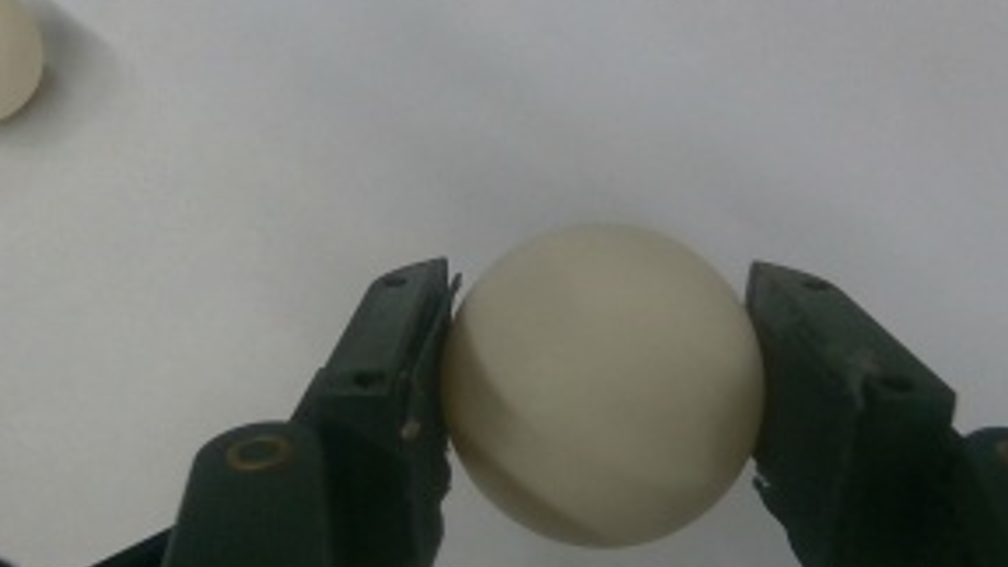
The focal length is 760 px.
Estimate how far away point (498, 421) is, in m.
0.087
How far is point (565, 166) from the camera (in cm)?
20.4
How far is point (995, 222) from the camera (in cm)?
20.1
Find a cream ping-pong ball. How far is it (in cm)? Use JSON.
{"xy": [596, 383], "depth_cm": 8.5}
